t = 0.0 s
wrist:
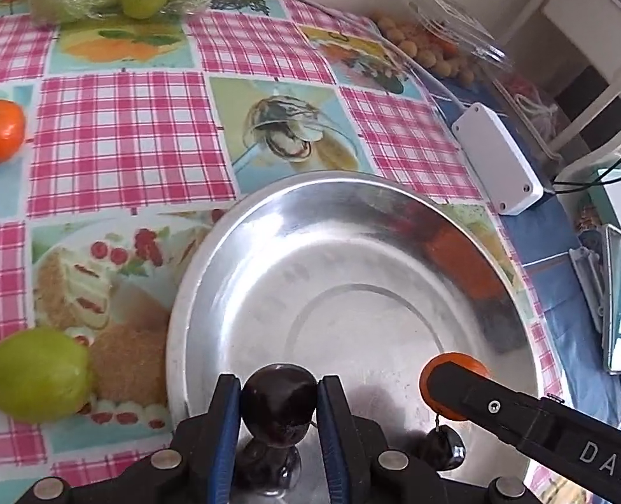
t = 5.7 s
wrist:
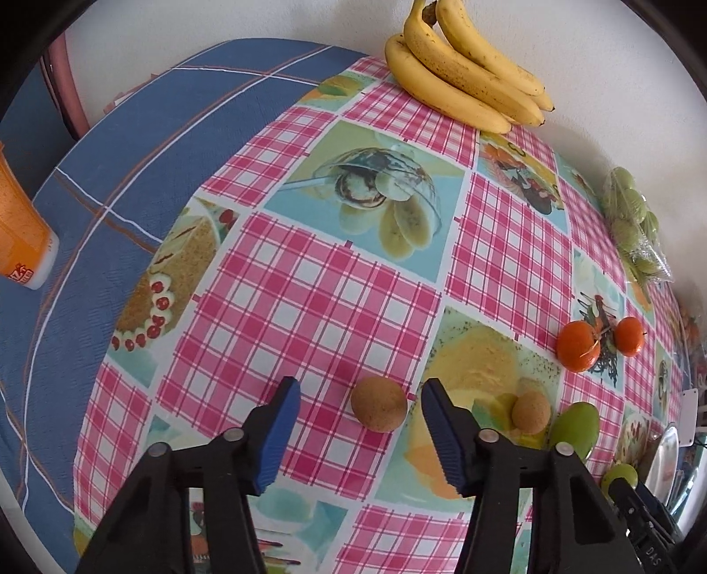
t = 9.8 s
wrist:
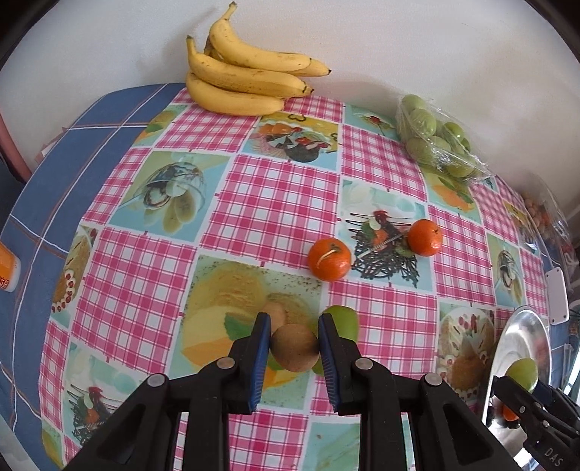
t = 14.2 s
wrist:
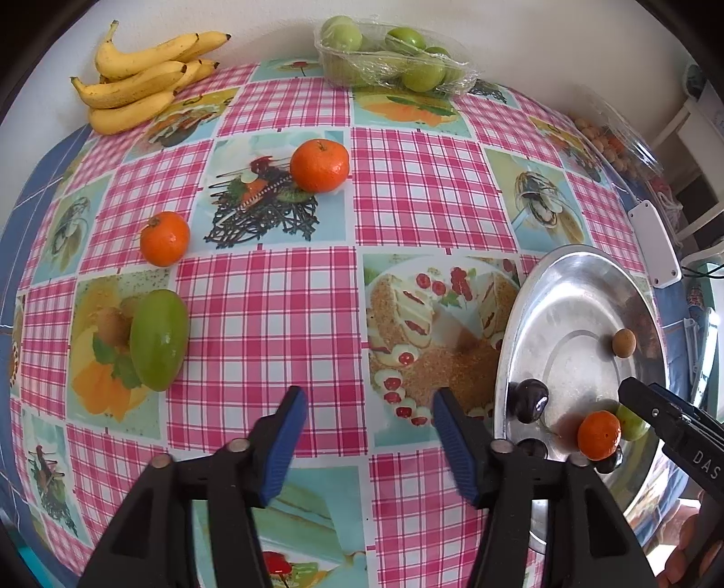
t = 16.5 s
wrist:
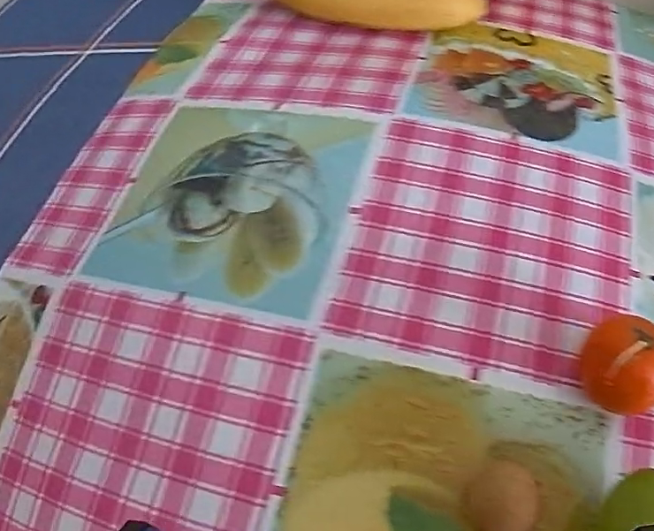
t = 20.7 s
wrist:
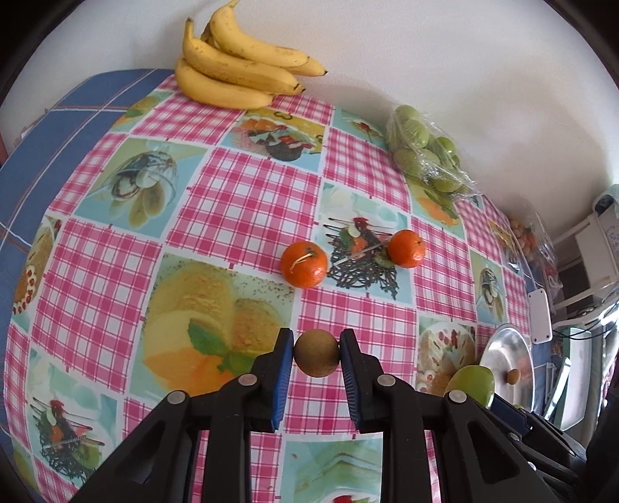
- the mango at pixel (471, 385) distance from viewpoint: 0.112 m.
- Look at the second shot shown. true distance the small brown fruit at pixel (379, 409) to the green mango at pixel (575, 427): 0.134 m.
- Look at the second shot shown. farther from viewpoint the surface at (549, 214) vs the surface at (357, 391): The surface at (549, 214).
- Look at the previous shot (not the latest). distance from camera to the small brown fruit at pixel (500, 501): 0.150 m.
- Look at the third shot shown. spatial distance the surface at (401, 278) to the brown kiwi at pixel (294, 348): 0.160 m.
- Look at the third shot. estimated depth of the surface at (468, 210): 0.278 m.
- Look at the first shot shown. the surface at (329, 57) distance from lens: 0.360 m.
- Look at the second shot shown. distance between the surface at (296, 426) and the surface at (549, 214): 0.277 m.
